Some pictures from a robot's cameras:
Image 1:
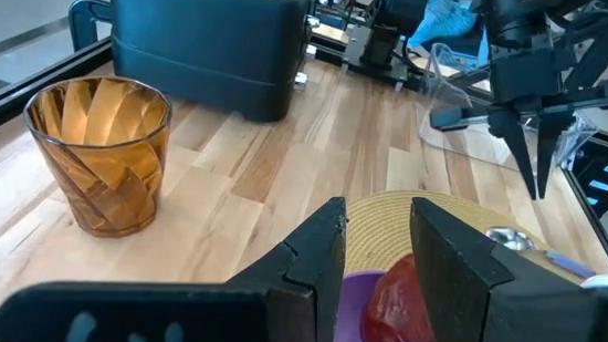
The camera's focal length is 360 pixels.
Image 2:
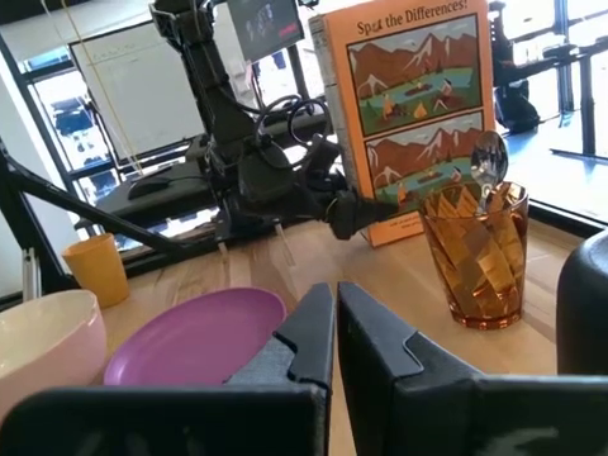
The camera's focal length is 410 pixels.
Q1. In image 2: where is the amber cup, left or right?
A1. right

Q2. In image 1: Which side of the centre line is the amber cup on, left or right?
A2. left

